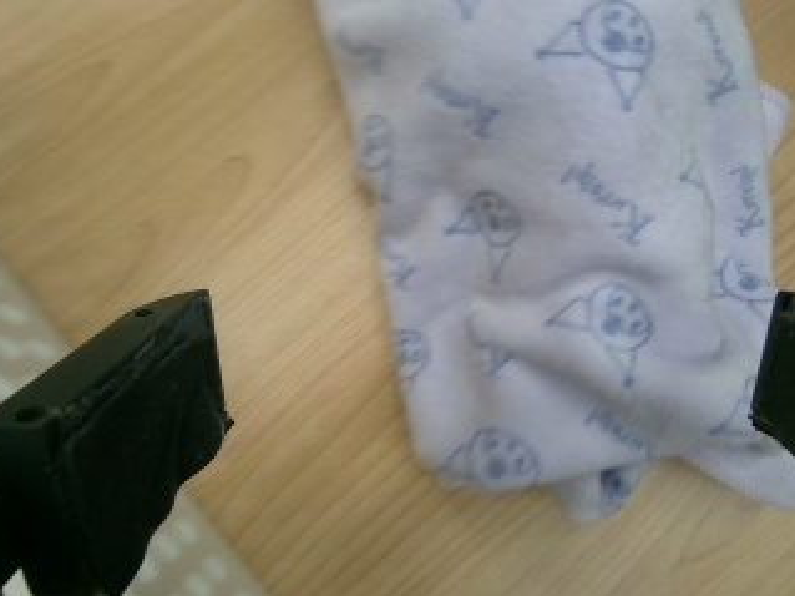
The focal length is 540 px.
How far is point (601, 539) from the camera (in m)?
0.198
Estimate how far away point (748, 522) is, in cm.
20.1
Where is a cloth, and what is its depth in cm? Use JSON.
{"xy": [576, 225], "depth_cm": 14.9}
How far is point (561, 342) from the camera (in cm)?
14.8
